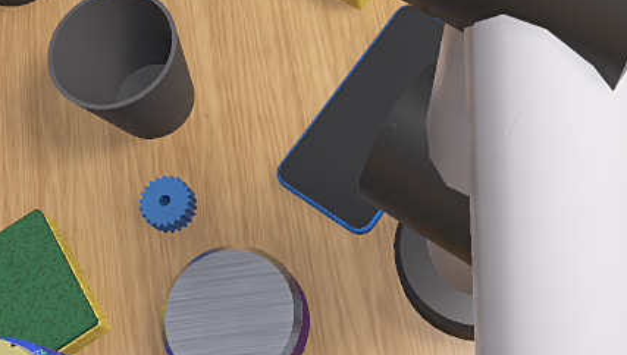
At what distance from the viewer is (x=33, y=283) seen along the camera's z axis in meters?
0.552

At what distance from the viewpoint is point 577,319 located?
262mm

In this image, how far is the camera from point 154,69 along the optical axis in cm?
61.5

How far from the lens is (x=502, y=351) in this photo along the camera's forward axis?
27.5cm

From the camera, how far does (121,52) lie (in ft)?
1.958

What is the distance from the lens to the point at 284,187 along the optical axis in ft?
1.880

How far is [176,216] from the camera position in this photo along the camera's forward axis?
0.564 metres

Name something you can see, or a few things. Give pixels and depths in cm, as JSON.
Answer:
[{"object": "gear", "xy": [168, 204], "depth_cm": 56.7}, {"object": "cup", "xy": [124, 62], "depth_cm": 60.5}, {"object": "sponge", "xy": [35, 286], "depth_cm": 55.1}]
